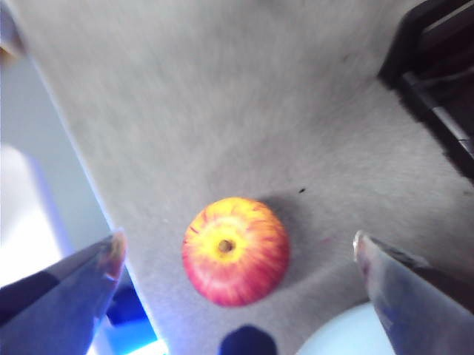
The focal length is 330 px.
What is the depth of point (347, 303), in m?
0.238
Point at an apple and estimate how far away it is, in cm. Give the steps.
Pixel: (235, 250)
Edge pixels: (187, 275), (283, 227)
Size in the image = √((283 − 187)² + (275 − 227)²) = 107 px
Physical size ≈ 6.6 cm
Distance = focal length × physical size ÷ size in the image = 330 × 6.6 ÷ 107 = 20.4 cm
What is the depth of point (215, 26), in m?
0.321
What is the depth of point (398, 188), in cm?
25.6
